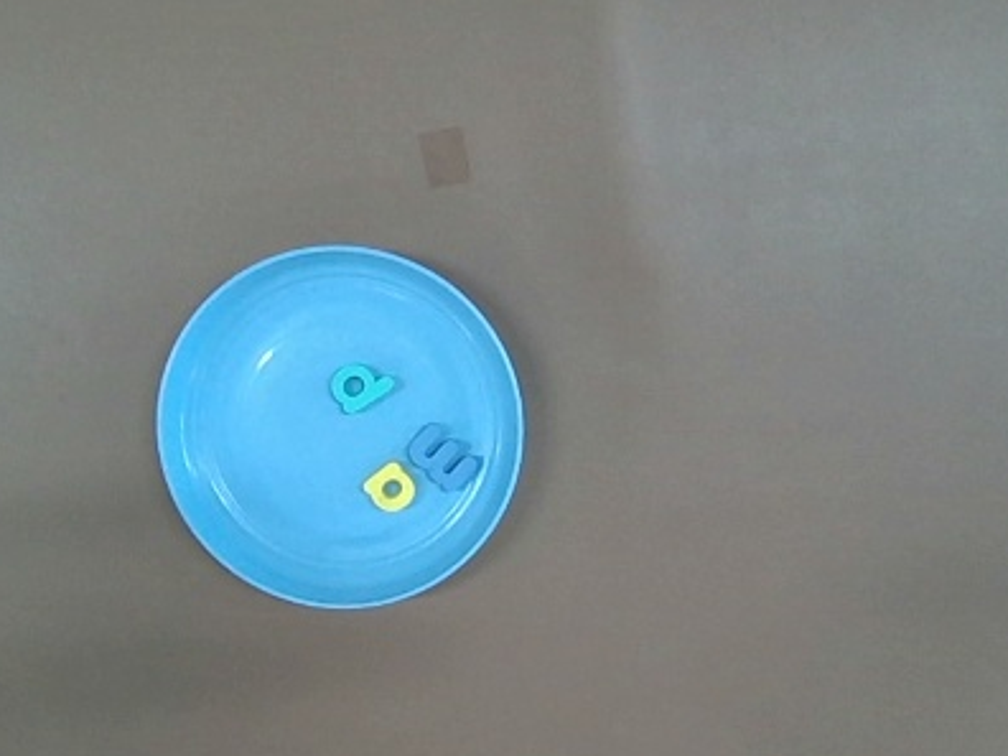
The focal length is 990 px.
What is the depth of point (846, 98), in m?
0.533
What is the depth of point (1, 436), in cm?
56.1
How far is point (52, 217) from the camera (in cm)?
54.3
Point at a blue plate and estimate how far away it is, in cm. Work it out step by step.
Position in the image: (337, 365)
Edge pixels: (159, 427), (523, 427)
Apparent span = 523 - 159 = 364 px
Real span: about 19.8 cm
Distance from the camera = focal length * real span / apparent span = 990 * 19.8 / 364 = 53.9 cm
